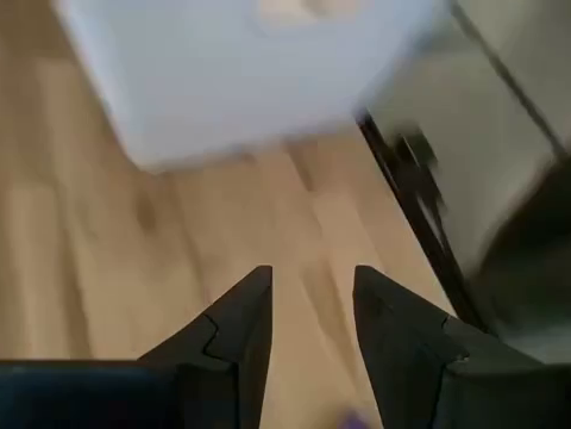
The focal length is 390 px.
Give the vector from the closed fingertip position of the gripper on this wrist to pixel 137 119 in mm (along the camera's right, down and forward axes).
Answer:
(-120, -91, 179)

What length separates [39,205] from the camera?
334mm

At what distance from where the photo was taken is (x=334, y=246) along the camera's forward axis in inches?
14.83

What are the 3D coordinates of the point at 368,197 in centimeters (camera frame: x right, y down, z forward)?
(8.7, -1.8, 40.9)

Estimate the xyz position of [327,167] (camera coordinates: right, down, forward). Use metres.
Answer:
(0.045, -0.050, 0.415)

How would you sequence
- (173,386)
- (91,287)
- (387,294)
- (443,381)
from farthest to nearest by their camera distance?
(91,287)
(387,294)
(443,381)
(173,386)

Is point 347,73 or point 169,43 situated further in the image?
point 347,73

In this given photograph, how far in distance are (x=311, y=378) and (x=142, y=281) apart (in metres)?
0.163

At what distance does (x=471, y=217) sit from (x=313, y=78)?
0.231 meters

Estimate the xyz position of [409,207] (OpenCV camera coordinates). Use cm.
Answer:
(13.1, -0.7, 40.7)

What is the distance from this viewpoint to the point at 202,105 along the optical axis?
29.9 centimetres

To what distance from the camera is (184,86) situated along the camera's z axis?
0.890ft

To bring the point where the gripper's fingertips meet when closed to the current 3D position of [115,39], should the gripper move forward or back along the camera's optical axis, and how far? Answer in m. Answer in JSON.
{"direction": "forward", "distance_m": 0.105}

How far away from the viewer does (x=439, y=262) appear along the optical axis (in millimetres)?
390

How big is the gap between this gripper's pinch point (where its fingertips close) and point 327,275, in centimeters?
25.7

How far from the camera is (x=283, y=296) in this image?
1.130ft

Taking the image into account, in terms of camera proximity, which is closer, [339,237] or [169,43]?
[169,43]

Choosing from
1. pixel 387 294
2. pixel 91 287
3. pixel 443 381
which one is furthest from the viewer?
pixel 91 287

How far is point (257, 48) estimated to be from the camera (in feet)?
0.867

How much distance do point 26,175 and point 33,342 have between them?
149 millimetres

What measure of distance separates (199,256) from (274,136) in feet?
0.471

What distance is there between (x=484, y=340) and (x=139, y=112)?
27.3 cm

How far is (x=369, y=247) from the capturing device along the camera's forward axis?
0.384 m

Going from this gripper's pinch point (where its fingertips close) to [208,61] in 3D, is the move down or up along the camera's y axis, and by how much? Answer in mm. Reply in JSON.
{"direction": "up", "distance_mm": 122}

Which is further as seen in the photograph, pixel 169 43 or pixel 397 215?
pixel 397 215

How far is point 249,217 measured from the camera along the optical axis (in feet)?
1.218
